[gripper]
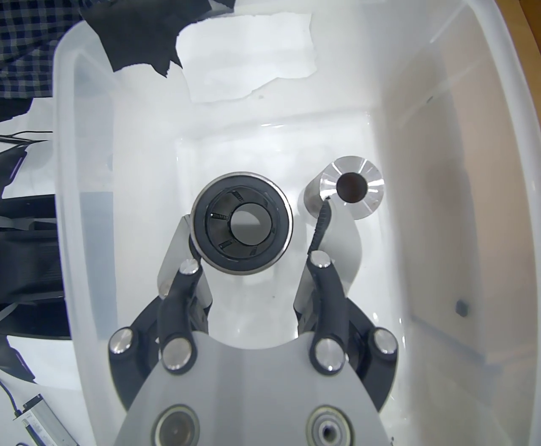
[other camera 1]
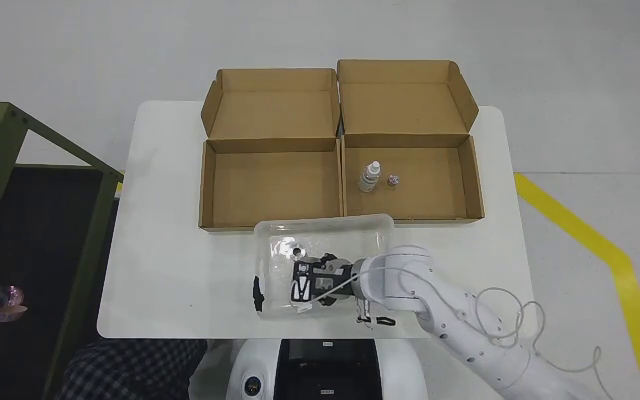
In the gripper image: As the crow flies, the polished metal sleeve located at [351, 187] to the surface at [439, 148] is 5.5 centimeters.
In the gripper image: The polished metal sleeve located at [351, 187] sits 11.7 centimeters from the camera.
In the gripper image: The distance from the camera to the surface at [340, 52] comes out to 10.6 centimeters.
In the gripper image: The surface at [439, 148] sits 10.9 centimeters from the camera.
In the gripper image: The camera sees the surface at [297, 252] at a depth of 16.4 centimeters.
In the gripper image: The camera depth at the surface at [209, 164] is 16.8 centimeters.
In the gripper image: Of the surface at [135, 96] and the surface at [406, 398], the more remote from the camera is the surface at [406, 398].
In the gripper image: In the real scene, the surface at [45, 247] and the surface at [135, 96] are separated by 57.4 centimeters, point to point.
